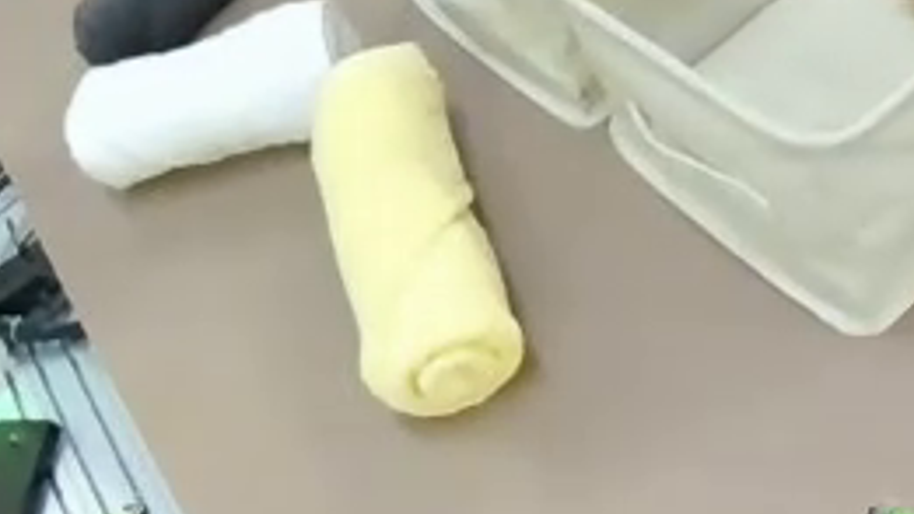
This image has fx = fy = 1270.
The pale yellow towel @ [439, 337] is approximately 7.6 cm in width.
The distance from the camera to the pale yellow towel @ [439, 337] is 62.7 cm.
